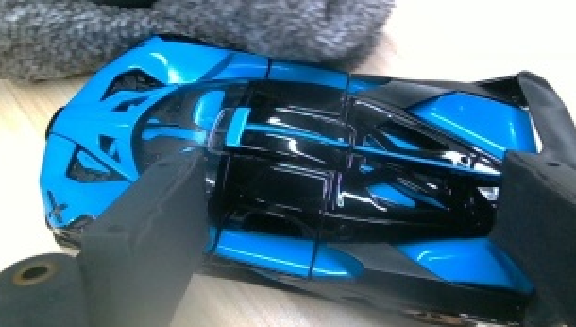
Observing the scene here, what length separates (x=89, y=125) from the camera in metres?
0.102

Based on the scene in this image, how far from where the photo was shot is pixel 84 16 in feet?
0.427

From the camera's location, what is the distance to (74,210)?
0.313ft

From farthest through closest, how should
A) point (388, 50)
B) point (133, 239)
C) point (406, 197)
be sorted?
point (388, 50), point (406, 197), point (133, 239)

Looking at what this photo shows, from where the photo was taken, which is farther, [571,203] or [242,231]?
[242,231]

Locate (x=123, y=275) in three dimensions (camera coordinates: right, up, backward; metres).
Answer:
(-0.024, -0.017, -0.063)

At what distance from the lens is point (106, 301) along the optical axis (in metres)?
0.065

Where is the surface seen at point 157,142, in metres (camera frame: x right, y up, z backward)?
(-0.031, 0.005, -0.099)

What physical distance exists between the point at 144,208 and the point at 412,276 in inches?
2.16

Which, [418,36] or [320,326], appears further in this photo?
[418,36]

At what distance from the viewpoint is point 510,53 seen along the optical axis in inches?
6.15

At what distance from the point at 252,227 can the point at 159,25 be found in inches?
3.03

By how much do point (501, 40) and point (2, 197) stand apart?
189 mm

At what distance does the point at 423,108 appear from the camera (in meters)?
0.096

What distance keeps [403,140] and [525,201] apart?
0.093ft

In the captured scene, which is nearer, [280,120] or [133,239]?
[133,239]

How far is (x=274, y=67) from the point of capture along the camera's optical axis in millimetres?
124

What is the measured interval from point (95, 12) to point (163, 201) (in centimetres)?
8.9

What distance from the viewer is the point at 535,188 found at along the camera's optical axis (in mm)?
73

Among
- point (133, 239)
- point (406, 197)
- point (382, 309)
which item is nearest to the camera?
point (133, 239)

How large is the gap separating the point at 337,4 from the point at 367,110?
0.040 metres

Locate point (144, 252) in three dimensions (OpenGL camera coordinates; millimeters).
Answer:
(-22, -14, -66)

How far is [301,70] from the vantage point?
122 mm
